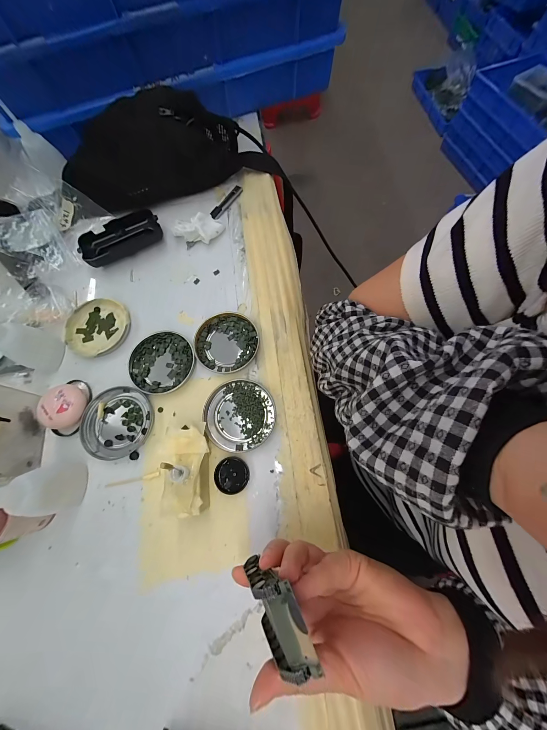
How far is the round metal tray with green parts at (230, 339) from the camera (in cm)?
31.6
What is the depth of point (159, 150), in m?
0.334
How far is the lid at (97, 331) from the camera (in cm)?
33.0
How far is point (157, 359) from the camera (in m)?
0.307
